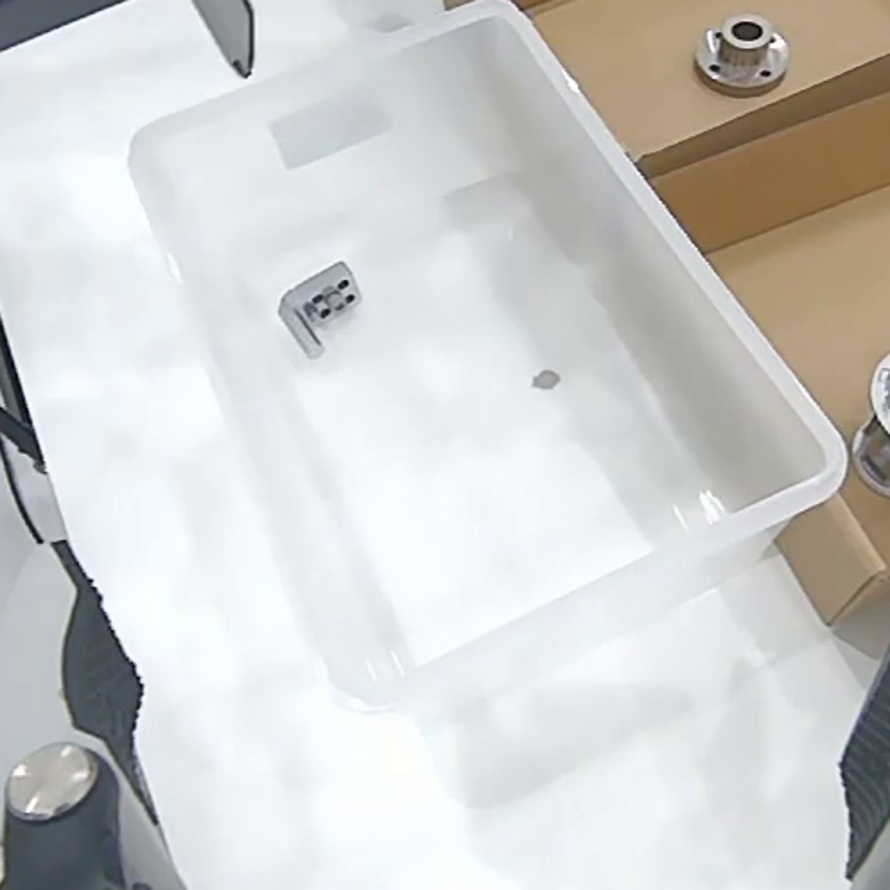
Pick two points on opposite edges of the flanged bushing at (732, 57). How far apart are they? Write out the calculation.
Real size ≈ 5.8 cm
Endpoints: (695, 57), (788, 57)
Size in the image = 788 - 695 = 93 px
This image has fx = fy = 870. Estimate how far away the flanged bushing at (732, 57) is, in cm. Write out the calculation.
Distance = focal length * real size / size in the image = 870 * 5.8 / 93 = 54.3 cm
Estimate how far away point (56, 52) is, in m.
0.58
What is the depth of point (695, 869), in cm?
32.7
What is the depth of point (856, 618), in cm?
35.7
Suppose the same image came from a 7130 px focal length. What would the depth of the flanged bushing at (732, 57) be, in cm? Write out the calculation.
Distance = focal length * real size / size in the image = 7130 * 5.8 / 93 = 444.7 cm
